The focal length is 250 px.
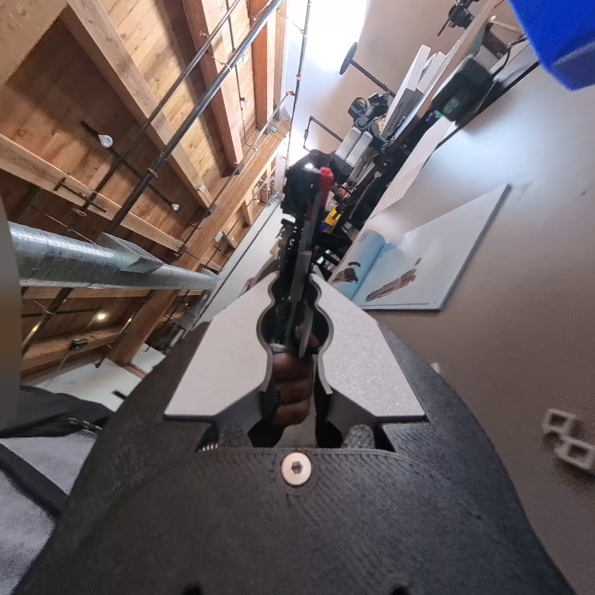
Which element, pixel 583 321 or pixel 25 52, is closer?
pixel 583 321

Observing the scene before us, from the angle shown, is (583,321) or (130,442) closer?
(130,442)

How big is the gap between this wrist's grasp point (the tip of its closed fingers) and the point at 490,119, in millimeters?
381

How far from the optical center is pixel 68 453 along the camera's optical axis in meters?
0.231

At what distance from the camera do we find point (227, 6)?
3213 millimetres

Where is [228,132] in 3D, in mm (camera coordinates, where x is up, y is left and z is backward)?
(3049, 1277, -4604)

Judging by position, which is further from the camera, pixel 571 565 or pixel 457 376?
pixel 457 376

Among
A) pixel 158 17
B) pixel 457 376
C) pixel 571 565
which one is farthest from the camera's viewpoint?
pixel 158 17

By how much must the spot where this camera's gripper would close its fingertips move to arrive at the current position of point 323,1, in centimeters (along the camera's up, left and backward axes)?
(407.5, -36.3, -329.5)

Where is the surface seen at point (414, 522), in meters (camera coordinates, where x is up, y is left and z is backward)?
(-0.040, -0.021, -0.044)

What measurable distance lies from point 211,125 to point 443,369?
5537mm

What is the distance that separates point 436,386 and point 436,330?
128 mm

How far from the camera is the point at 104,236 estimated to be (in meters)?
2.833

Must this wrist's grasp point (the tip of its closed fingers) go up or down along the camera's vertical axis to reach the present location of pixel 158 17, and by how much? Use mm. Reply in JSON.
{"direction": "up", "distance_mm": 2857}

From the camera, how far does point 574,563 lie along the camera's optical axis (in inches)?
2.91

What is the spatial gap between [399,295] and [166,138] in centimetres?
404.2

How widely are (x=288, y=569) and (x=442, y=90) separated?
2.043 ft

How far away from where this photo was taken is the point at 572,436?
89 mm

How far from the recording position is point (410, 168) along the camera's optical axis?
0.576 meters

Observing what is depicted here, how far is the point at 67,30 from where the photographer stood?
2017 millimetres

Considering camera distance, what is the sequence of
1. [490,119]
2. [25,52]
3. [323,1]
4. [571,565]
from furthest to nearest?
[323,1] → [25,52] → [490,119] → [571,565]

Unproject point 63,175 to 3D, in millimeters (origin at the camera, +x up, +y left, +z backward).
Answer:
(1152, 2209, -2352)

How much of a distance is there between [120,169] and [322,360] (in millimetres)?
4295

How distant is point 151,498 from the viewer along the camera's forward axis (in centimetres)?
4.6

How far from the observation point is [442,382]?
74mm

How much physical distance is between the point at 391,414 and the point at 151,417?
0.200ft

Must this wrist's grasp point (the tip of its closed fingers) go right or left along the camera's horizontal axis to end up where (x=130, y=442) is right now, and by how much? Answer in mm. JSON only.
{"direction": "left", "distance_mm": 37}
